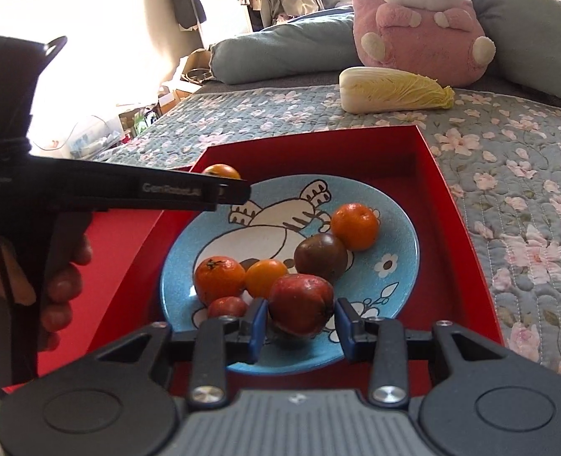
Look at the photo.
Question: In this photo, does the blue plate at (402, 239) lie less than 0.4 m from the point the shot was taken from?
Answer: Yes.

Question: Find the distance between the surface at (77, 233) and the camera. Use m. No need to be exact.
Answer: Judging by eye, the surface at (77, 233) is 0.13 m from the camera.

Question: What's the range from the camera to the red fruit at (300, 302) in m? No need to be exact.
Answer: The distance from the camera to the red fruit at (300, 302) is 0.13 m.

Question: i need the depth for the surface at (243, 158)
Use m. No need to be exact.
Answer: Along the camera's viewing axis, the surface at (243, 158) is 0.34 m out.

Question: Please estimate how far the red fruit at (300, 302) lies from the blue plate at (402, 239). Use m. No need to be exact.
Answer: A straight line from the red fruit at (300, 302) to the blue plate at (402, 239) would be 0.13 m long.

